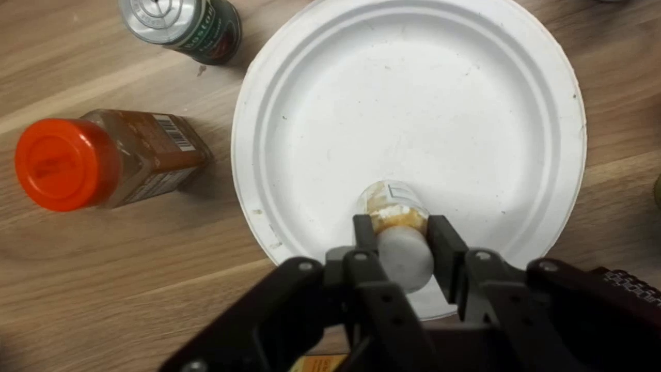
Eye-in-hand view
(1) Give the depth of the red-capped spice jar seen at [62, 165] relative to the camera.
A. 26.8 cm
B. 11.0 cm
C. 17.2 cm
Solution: C
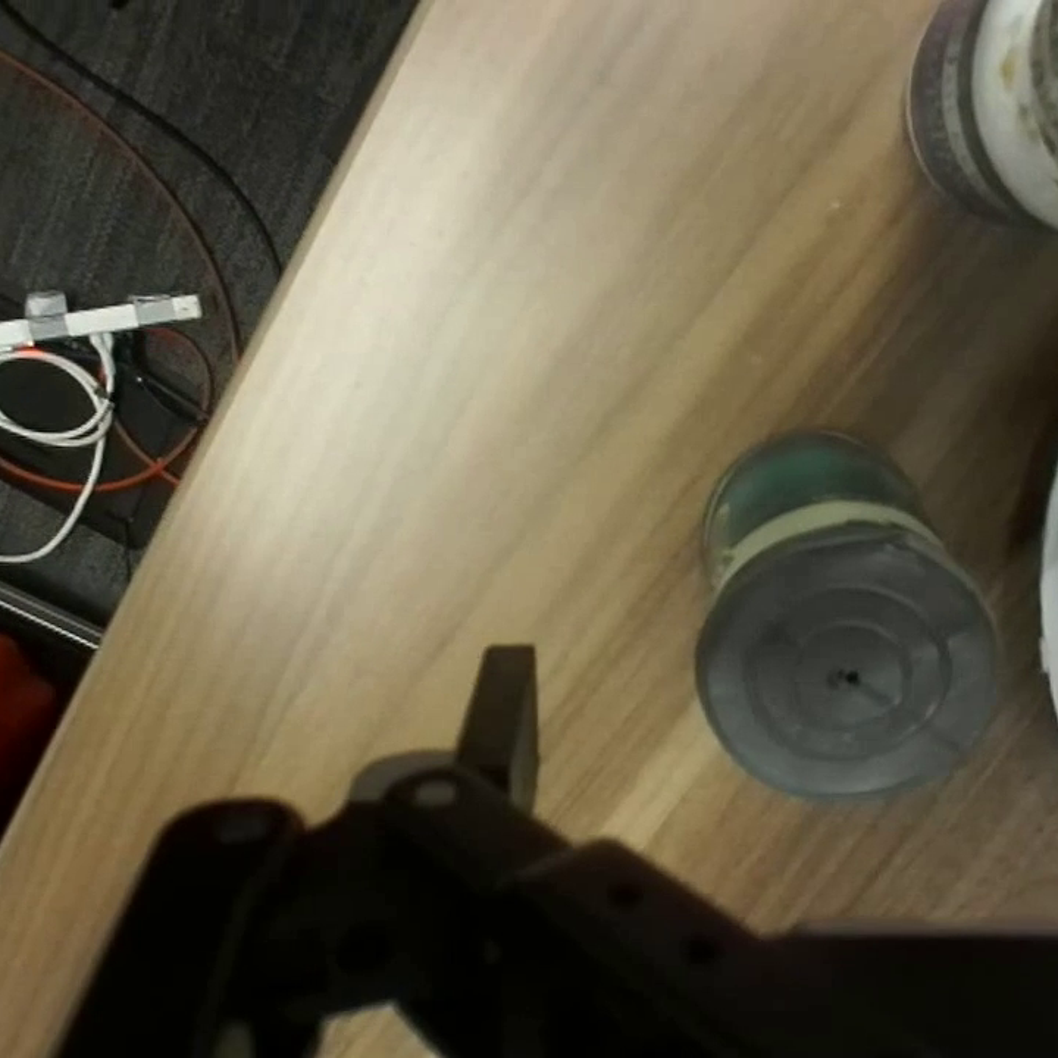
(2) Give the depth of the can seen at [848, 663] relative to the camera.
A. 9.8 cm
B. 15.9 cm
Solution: B
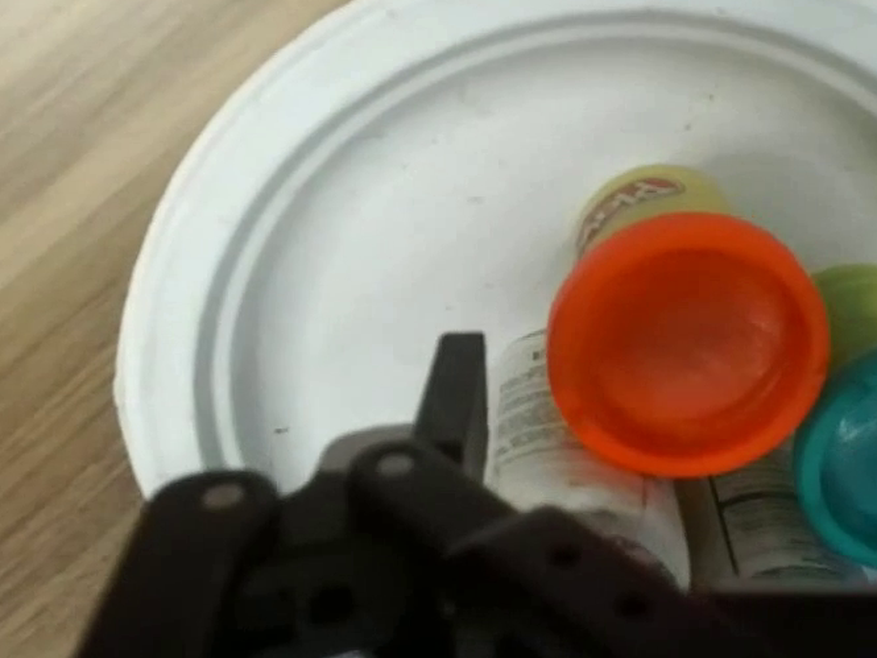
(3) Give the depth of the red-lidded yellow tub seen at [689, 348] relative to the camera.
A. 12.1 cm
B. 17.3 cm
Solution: B
